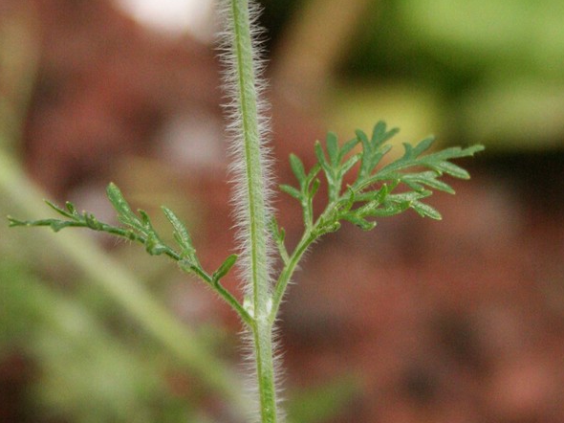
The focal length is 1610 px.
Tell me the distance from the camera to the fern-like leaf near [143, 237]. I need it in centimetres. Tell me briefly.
Depth: 22.3 cm.
